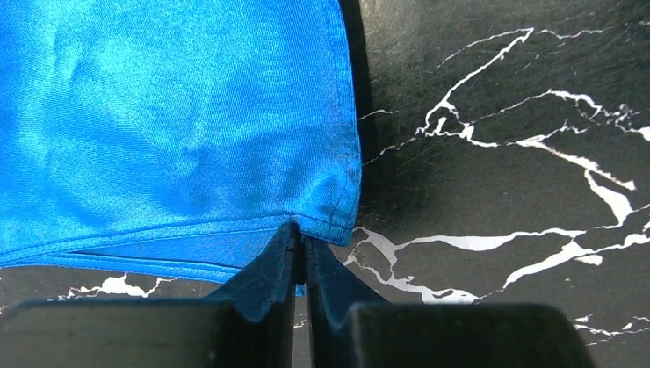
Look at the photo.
Depth of the spot at <424, 241> from the viewer?
(A) 0.05 metres (B) 0.03 metres (C) 0.14 metres (D) 0.08 metres
C
Distance from camera to the spot at <31, 119>: does it exceed 0.074 metres?
(A) Yes (B) No
A
Distance of the spot at <251, 42> from the lens?
(A) 0.12 metres (B) 0.25 metres
A
